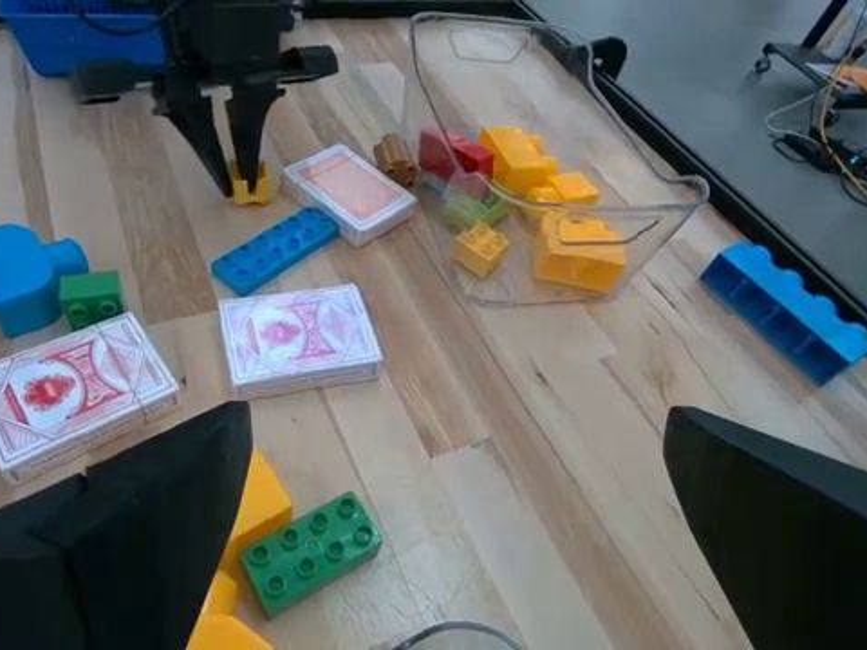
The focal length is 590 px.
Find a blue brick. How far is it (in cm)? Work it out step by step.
Position in the image: (822, 342)
Edge pixels: (723, 252), (850, 364)
Apparent size = sqrt((850 - 723)**2 + (364 - 252)**2) = 169 px
Actual size ~ 12.5 cm
Depth = focal length * actual size / apparent size = 590 * 12.5 / 169 = 43.6 cm
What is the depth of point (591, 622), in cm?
31.0
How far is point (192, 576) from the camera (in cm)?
8.5
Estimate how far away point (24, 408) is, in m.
0.303
